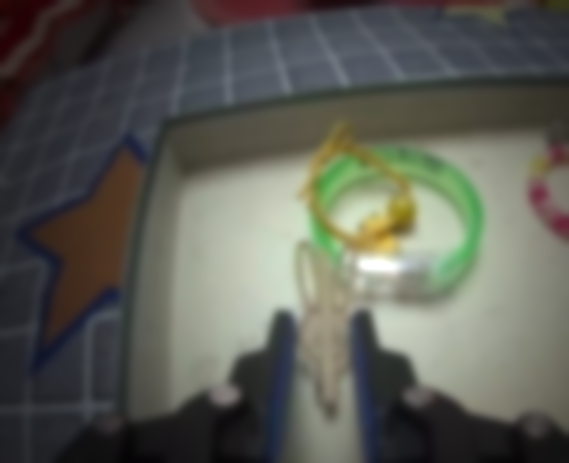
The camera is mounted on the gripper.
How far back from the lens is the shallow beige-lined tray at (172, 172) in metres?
0.19 m
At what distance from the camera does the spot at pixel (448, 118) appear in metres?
0.19 m
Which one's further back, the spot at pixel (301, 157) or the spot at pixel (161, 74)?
the spot at pixel (161, 74)
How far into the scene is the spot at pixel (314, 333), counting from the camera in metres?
0.13 m
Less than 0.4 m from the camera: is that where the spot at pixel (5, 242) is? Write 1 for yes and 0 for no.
1
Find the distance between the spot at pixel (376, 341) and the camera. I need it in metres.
0.10 m
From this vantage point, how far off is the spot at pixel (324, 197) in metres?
0.17 m
